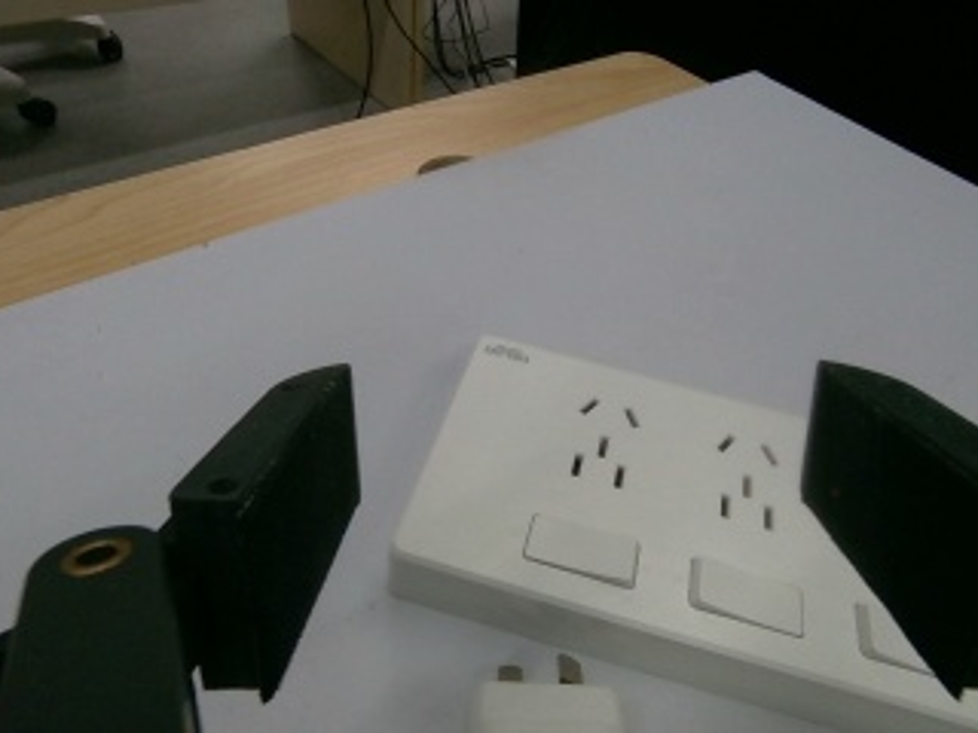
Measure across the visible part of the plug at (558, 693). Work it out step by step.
Real span ~ 2.9 cm
Edges: (478, 693), (612, 693)
Span in the image = 612 - 478 = 134 px
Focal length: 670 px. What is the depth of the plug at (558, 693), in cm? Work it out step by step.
Distance = focal length * real span / span in the image = 670 * 2.9 / 134 = 14.5 cm
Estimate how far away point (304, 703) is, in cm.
16.5
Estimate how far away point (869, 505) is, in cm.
9.1
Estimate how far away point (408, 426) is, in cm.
22.7
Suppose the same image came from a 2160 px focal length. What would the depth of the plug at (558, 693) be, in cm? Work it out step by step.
Distance = focal length * real span / span in the image = 2160 * 2.9 / 134 = 46.7 cm
